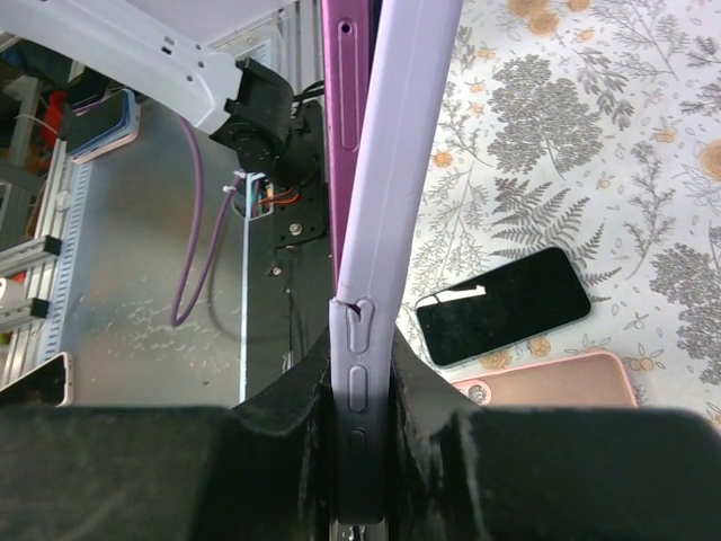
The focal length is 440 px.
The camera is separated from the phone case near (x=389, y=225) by 8 cm.
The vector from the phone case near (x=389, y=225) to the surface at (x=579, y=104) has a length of 44 cm.
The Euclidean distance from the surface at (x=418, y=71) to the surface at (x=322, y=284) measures 42 cm.
